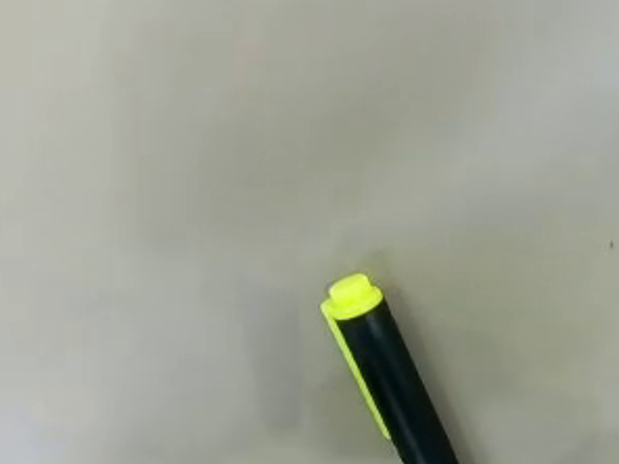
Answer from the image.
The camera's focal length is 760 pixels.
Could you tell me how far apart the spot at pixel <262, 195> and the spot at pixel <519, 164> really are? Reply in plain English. Straight line: 2.0 inches.
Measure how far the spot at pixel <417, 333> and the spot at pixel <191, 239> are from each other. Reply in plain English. roughly 2.0 inches
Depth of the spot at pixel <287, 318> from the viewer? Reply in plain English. The spot at pixel <287, 318> sits about 6.3 inches away.
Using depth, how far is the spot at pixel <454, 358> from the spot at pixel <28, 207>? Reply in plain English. Close to 3.9 inches.
